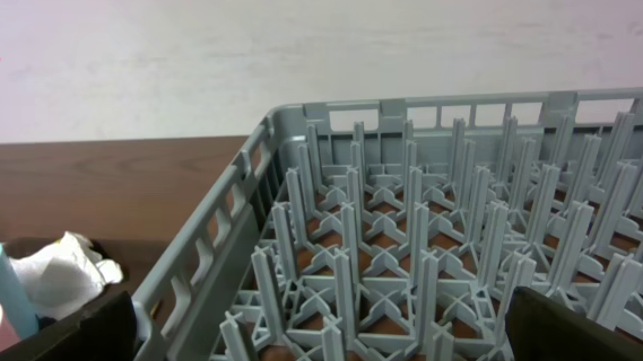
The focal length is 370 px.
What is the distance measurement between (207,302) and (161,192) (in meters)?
0.29

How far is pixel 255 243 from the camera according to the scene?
354 millimetres

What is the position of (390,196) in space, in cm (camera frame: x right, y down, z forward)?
(7.7, 1.8, 40.9)

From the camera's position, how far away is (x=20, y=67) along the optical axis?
2.141 ft

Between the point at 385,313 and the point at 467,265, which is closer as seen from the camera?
the point at 385,313

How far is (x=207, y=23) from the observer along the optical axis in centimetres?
56.5

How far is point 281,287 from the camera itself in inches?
12.10

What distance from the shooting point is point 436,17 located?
513 millimetres

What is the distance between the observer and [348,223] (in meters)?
0.28

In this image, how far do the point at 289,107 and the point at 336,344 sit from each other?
31.7cm

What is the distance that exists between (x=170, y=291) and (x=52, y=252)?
21.6 centimetres

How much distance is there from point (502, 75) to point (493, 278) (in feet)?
1.21

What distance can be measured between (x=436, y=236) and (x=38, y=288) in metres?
0.37

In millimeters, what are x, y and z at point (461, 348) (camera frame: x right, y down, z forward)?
(95, 114, 246)

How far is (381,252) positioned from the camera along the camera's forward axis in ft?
1.06

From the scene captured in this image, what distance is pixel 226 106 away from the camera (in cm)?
62.9

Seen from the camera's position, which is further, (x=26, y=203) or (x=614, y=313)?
(x=26, y=203)

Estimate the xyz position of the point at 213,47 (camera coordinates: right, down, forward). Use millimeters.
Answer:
(-172, -210, 582)

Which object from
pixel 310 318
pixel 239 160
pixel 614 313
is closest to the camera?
pixel 614 313

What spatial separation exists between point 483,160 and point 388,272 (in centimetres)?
20.4

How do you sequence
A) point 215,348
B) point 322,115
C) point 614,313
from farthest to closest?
point 322,115, point 215,348, point 614,313

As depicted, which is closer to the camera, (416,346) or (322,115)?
(416,346)

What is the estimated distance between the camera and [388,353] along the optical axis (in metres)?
0.26
